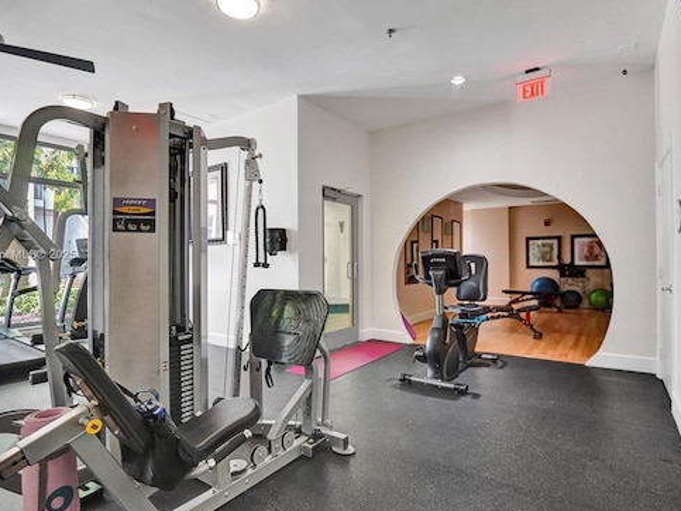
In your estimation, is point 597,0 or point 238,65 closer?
point 597,0

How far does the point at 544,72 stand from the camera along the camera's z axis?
3950mm

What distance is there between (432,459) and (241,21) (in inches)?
134

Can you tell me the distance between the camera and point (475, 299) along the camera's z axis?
17.2 feet

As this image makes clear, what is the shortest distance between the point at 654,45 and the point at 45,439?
495cm

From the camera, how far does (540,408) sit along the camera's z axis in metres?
3.14

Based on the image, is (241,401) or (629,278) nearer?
(241,401)

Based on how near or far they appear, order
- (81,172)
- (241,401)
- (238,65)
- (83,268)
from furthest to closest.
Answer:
(83,268)
(238,65)
(81,172)
(241,401)

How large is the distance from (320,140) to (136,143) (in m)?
3.08

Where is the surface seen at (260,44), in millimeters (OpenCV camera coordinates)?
(-697, -1835, 3511)

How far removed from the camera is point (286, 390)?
3.68 metres

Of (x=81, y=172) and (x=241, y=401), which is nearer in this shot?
(x=241, y=401)

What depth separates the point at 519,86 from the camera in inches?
163

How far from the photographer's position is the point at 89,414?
1454 mm

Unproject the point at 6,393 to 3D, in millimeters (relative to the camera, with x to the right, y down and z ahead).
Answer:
(-3043, 1254, 3713)

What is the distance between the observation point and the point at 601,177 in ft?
13.8

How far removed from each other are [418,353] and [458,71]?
112 inches

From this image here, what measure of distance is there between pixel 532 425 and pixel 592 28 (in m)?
3.15

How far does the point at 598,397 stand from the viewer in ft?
11.0

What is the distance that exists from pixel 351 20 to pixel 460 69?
1.36 m

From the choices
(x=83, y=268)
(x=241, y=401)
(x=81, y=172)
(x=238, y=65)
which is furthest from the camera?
(x=83, y=268)

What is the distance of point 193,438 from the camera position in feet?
5.65

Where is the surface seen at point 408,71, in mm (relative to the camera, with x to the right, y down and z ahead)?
(676, -1828, 3982)
